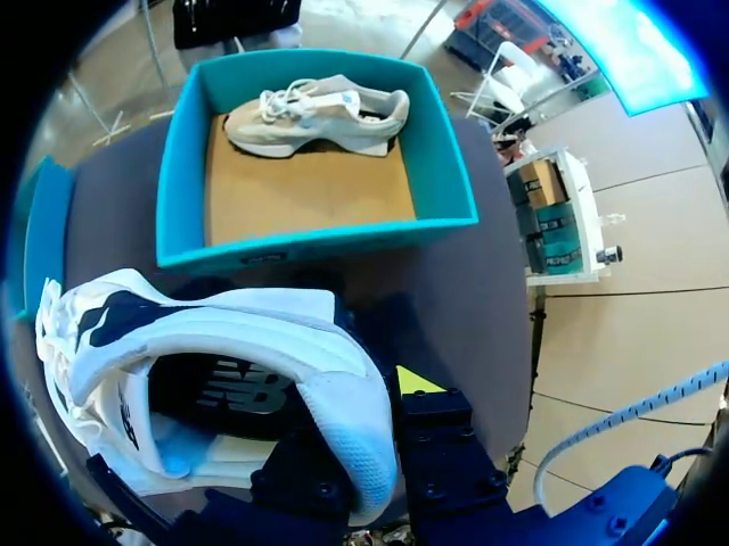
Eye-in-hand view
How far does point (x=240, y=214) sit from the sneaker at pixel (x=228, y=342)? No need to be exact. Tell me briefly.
Around 0.3 metres.
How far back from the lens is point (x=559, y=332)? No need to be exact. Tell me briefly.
Point (x=559, y=332) sits about 1.5 metres away.
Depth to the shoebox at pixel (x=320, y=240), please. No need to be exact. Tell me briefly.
0.2 metres, roughly.
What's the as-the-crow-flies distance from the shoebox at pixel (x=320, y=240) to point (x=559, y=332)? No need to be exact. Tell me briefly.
1.9 metres
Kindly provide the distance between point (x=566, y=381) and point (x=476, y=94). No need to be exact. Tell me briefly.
2.3 metres
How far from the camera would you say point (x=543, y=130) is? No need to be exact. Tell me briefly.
Its depth is about 1.5 metres.
